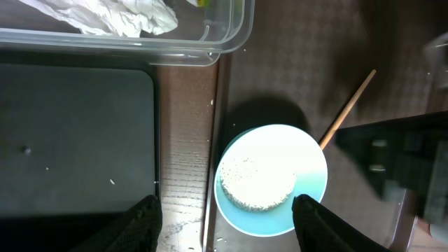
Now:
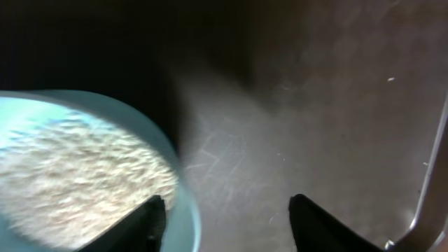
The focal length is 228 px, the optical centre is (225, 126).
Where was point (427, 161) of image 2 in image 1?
[399, 202]
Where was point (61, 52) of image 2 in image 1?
[274, 115]
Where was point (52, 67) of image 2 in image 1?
[268, 119]
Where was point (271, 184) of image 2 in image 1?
[328, 195]
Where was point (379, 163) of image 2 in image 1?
[377, 197]
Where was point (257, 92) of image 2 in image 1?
[335, 149]
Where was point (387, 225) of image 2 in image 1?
[377, 239]
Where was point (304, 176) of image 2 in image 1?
[344, 195]
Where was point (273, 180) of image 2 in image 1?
[330, 194]
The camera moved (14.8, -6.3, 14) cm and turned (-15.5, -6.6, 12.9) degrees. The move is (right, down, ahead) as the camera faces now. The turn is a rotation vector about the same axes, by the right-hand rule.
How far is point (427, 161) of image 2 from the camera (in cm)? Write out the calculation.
In image 1: (399, 202)
Lens distortion: small
With the camera's turn undone = (399, 202) rotated by (15.5, 6.6, -12.9) degrees = (445, 97)
Shift in y = 97 - 161 = -64 px
Pixels from centre = 97 - 126 = -29 px
Depth = (focal length * move down - pixels from centre * move ahead) / shift = (228 * (-6.3) - (-29) * 14) / (-64) = (-1436.4 - (-406)) / (-64) = -1030.4 / (-64) = 16.1 cm
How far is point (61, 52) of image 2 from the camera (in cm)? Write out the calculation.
In image 1: (274, 115)
Lens distortion: small
With the camera's turn undone = (274, 115) rotated by (15.5, 6.6, -12.9) degrees = (295, 35)
Shift in x = 295 - 61 = 234 px
Pixels from centre = 295 - 225 = 70 px
Depth = (focal length * move right - pixels from centre * move ahead) / shift = (228 * 14.8 - 70 * 14) / 234 = (3374.4 - 980) / 234 = 2394.4 / 234 = 10.2 cm
